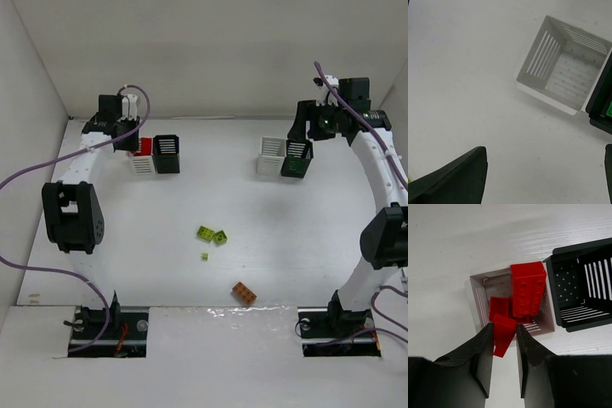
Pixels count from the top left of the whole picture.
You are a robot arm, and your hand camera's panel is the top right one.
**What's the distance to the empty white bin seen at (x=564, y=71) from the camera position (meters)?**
0.372 meters

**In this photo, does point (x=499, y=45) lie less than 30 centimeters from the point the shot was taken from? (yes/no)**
no

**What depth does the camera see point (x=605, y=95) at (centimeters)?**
29.9 centimeters

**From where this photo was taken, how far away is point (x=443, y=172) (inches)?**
4.3 inches

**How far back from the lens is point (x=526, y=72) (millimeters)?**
304 millimeters

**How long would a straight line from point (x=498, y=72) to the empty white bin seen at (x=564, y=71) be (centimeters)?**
10.0 centimeters

